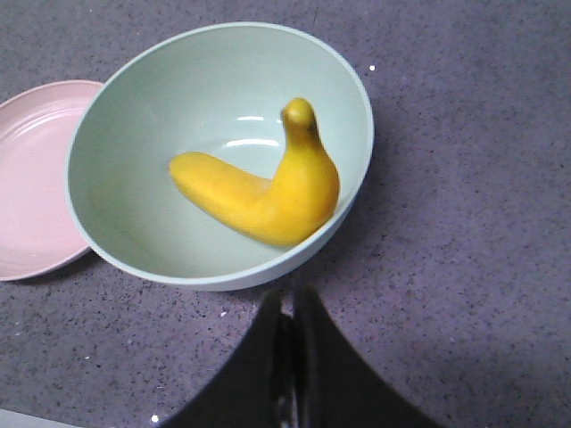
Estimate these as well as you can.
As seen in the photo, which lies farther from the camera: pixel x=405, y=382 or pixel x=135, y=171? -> pixel x=135, y=171
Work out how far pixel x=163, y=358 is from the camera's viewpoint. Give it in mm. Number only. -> 312
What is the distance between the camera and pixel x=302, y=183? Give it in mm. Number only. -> 219
